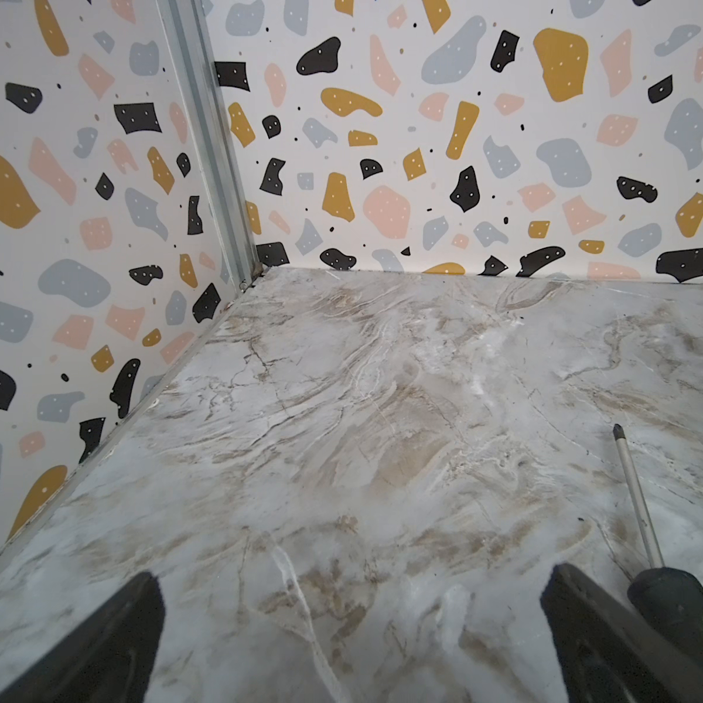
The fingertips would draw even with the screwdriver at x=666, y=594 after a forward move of 4.3cm.
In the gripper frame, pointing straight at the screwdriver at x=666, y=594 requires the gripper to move down.
